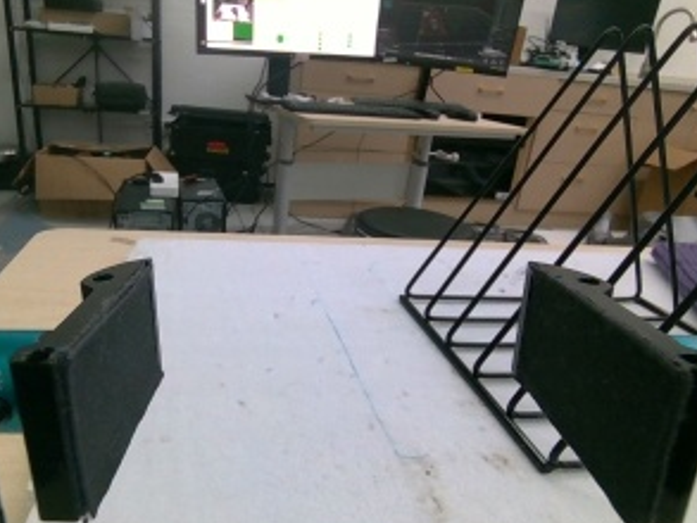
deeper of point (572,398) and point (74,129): point (74,129)
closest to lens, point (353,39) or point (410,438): point (410,438)
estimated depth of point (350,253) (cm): 44.2
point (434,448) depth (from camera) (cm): 22.5
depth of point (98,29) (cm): 261.6
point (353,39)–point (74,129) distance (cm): 197.7
